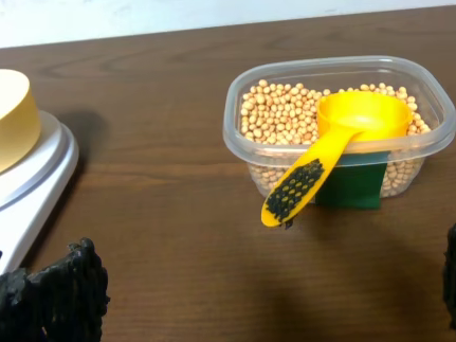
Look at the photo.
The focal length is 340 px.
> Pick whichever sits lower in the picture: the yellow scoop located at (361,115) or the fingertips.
The fingertips.
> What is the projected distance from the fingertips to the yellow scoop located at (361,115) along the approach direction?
175 millimeters.
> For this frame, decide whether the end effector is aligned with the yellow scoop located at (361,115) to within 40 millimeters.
No.
